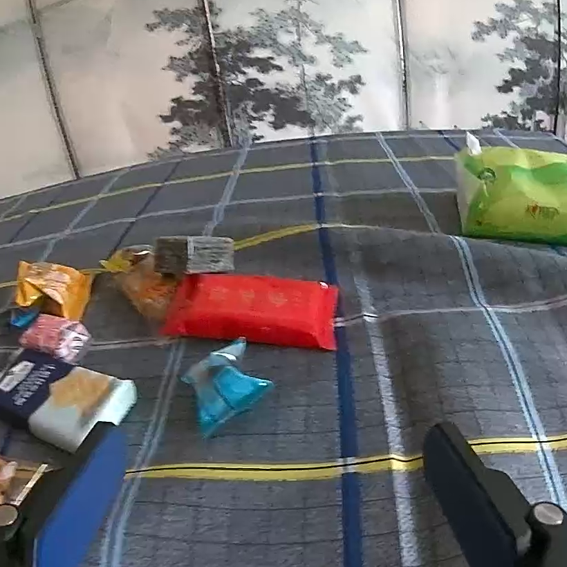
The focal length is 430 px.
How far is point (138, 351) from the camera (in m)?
0.28
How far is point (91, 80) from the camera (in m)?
0.96
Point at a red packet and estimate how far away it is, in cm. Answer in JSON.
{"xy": [254, 308], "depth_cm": 27.2}
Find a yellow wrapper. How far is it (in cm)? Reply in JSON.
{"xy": [59, 289], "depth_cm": 31.7}
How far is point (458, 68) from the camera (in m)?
0.95
